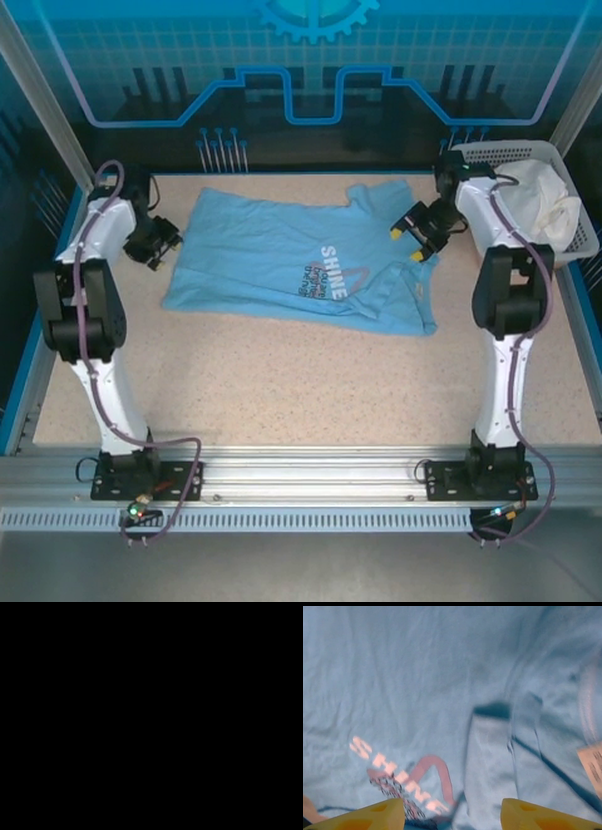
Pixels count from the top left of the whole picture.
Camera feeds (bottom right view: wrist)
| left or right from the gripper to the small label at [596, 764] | right |
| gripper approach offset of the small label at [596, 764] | 4.4 cm |
